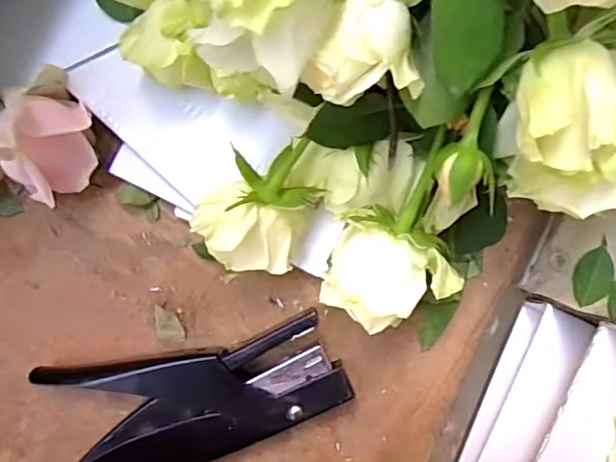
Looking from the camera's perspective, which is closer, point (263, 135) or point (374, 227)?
point (374, 227)

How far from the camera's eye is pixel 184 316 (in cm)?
30.5

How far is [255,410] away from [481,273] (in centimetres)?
13.9

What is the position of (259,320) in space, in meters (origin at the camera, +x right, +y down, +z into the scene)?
(-0.025, 0.048, 0.307)

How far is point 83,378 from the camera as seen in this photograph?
29.1 centimetres

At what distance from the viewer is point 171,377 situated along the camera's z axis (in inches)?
11.34

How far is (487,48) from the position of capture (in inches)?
7.65

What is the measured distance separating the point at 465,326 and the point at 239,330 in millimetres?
122

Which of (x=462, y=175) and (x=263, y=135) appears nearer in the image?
(x=462, y=175)

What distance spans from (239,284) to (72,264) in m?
0.087

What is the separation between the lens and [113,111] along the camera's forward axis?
0.295 m

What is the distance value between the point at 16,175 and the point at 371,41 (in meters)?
0.181

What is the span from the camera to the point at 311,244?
0.295 metres

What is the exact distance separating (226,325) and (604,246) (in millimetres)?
198

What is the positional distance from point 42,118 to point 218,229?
9.5 centimetres

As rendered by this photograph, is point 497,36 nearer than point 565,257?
Yes

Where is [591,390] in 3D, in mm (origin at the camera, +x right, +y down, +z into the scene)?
(104, 58, 205)

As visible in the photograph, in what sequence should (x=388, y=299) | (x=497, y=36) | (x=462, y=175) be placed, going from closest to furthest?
(x=497, y=36) → (x=462, y=175) → (x=388, y=299)

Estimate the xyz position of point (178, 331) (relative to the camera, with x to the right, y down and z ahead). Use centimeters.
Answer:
(-6.7, 5.3, 30.4)

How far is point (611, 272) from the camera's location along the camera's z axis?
0.932 feet

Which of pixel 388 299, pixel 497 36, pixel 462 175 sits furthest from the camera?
pixel 388 299

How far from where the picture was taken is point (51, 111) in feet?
0.890

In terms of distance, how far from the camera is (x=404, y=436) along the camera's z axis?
30.7 cm
